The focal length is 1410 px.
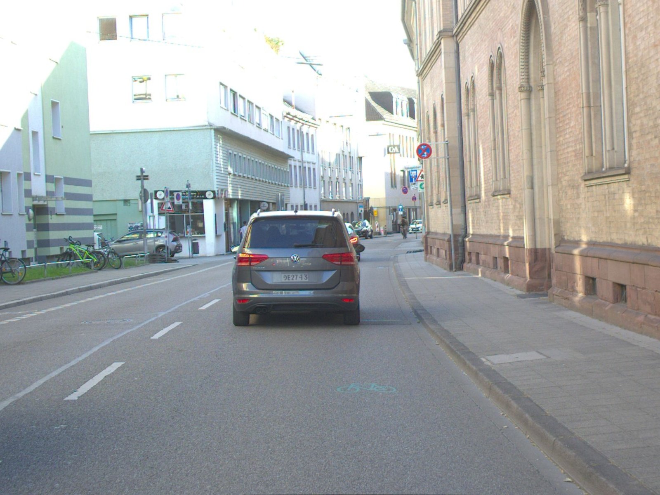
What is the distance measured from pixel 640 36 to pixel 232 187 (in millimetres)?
55459

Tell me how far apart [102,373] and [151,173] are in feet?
187

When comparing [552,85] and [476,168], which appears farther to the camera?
[476,168]

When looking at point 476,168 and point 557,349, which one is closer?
point 557,349

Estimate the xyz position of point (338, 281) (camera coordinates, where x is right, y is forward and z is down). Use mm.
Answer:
(115, 18612, 439)

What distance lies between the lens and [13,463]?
8.89m

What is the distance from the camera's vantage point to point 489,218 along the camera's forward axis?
108ft

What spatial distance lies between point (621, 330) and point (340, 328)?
4.68 meters

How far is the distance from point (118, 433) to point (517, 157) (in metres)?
18.5

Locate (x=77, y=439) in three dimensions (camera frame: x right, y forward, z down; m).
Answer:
(-1.75, 9.79, 1.32)

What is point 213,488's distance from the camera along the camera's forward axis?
26.4 ft

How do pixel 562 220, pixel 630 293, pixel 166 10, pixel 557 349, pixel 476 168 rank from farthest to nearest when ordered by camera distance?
pixel 166 10 → pixel 476 168 → pixel 562 220 → pixel 630 293 → pixel 557 349

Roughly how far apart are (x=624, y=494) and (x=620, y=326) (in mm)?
9414

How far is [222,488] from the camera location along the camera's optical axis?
26.3 ft

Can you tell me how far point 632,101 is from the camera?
54.9 feet

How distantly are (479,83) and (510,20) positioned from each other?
656cm

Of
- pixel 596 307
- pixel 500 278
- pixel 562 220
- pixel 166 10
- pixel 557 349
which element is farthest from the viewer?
pixel 166 10

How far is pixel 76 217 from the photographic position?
170 feet

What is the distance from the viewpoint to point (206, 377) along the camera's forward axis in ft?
44.1

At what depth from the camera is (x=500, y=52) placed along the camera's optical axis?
28926 mm

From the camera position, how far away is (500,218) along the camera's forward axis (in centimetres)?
3043

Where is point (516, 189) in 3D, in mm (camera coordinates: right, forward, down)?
(3646, 27588, -1124)

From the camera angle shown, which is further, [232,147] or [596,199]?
[232,147]
